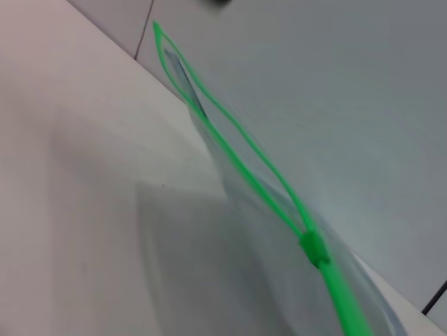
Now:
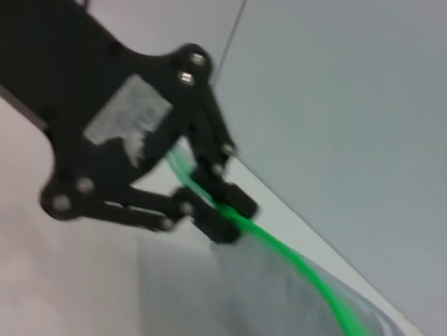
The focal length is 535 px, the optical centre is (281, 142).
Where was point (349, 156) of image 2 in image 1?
[295, 90]
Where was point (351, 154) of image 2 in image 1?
[296, 88]
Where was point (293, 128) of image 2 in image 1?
[235, 63]
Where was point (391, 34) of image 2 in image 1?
out of view
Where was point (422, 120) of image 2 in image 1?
[369, 48]
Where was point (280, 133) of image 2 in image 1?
[222, 69]
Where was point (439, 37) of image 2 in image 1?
out of view
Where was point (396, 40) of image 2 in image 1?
out of view
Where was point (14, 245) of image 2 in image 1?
out of view
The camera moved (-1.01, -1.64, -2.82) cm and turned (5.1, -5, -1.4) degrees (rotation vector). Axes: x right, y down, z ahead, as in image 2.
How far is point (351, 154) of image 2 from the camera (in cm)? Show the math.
Same point in image 1: (296, 88)
Lens distortion: small
Corrected for the turn = (296, 88) rotated by (-5.1, 5, 1.4) degrees = (344, 137)
Disparity in y = 137 - 154 = -17 px
Pixels from centre = 137 - 142 = -5 px
Depth = (focal length * move down - pixels from centre * move ahead) / disparity = (535 * (-1.64) - (-5) * (-2.82)) / (-17) = (-877.4 - 14.1) / (-17) = -891.5 / (-17) = 52.4 cm
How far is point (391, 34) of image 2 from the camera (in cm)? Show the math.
Same point in image 1: out of view, so can't triangulate
Estimated depth: about 48.9 cm
